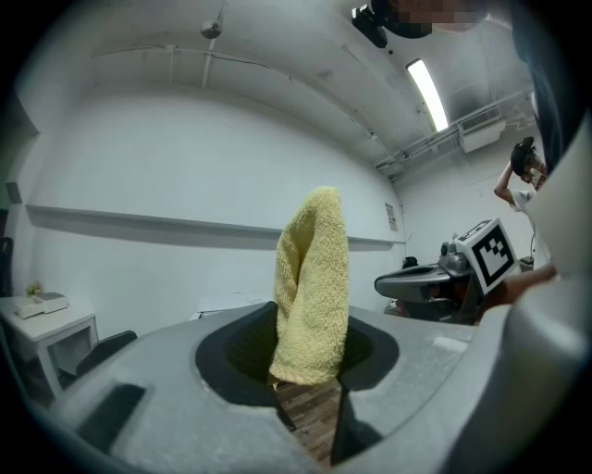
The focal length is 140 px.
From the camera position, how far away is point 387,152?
2.16 metres

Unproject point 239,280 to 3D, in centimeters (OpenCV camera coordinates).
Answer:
(-44.2, 35.6, 100.7)

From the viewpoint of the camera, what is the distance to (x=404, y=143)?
2009mm

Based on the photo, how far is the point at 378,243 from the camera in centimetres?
218.5

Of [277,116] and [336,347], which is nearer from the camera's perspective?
[336,347]

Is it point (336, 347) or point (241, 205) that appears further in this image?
point (241, 205)

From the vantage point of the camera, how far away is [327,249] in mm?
81

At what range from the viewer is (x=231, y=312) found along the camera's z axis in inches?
3.23

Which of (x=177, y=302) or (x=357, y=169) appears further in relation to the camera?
(x=357, y=169)

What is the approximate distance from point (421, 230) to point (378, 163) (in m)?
1.73

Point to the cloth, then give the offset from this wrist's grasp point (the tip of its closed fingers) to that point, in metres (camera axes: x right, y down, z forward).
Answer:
(314,288), offset (0.003, -0.021, -0.029)

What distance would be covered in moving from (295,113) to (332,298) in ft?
7.40

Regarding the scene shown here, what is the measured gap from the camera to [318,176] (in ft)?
5.01

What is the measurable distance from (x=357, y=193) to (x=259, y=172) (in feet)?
4.75

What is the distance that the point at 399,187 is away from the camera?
2946 millimetres

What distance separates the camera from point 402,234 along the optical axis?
2644 millimetres

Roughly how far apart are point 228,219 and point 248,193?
26.9 cm

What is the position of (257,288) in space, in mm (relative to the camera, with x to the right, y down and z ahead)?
(-314, 433, 1069)
